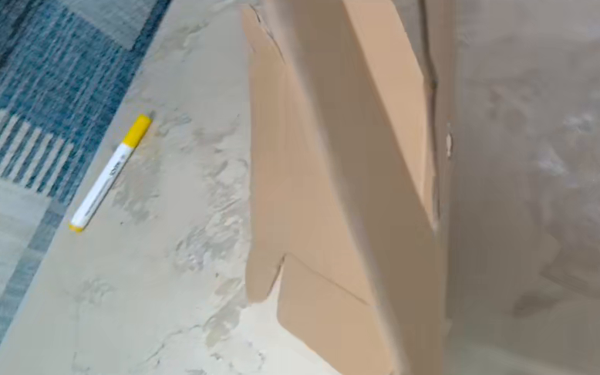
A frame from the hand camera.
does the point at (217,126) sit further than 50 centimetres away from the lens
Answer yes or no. yes
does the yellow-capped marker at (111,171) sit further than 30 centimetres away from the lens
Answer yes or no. yes
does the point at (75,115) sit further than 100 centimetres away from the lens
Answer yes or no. no
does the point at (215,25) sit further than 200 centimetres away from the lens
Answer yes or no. no
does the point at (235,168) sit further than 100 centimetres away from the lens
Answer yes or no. no
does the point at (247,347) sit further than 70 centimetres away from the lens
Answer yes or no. no
